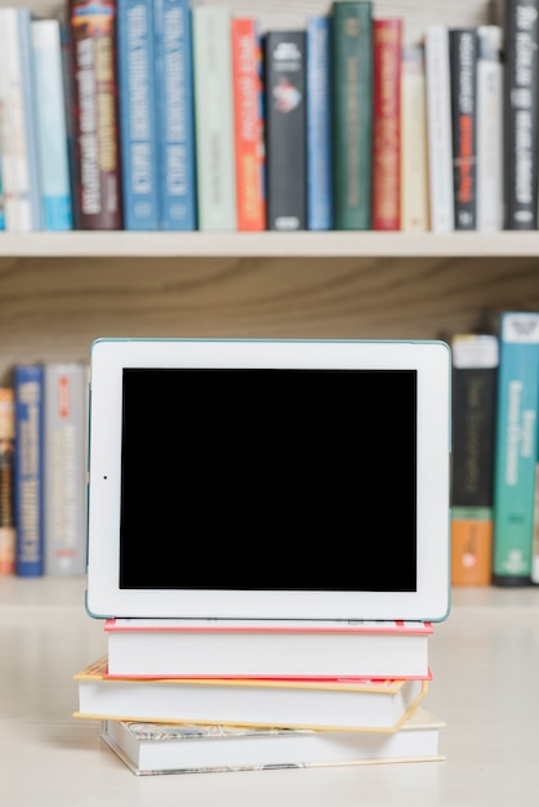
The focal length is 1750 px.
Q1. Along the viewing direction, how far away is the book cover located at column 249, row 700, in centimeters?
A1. The book cover located at column 249, row 700 sits about 121.2 cm away.

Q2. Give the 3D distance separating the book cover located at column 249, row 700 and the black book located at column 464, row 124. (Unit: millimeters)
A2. Looks like 683 mm.

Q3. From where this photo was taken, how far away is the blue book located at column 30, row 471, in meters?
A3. It's roughly 1.736 m from the lens.

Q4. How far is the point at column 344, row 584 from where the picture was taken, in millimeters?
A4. Around 1226 mm.

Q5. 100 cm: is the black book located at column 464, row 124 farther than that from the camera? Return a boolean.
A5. true

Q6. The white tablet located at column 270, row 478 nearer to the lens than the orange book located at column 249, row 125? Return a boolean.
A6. true

